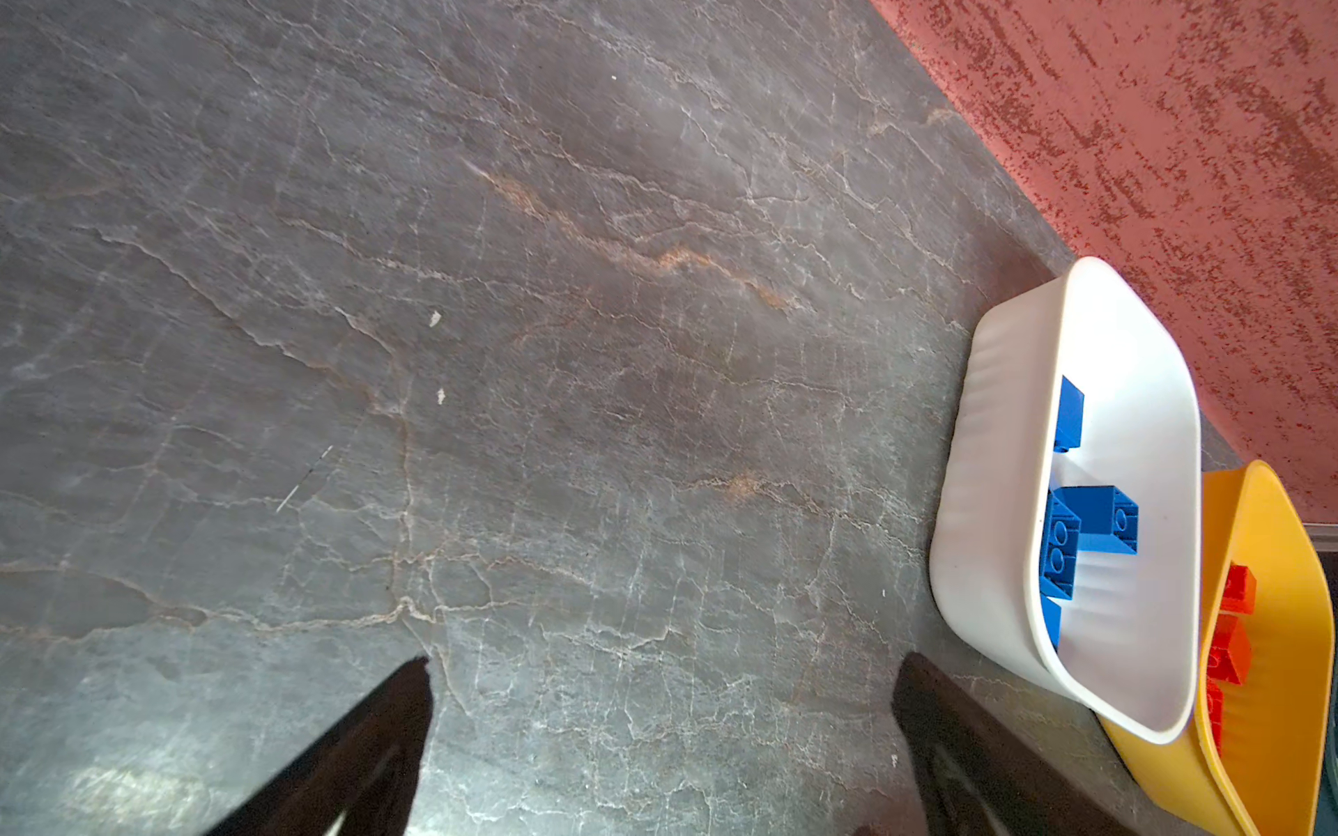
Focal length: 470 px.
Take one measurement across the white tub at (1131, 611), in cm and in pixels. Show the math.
True size ≈ 21.9 cm
Edge pixels: (1061, 693), (1073, 265)
Size in pixels = √((1073 − 1061)² + (693 − 265)²) = 428 px
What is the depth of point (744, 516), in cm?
23.5
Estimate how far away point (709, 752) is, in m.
0.210
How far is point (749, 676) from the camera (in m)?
0.224
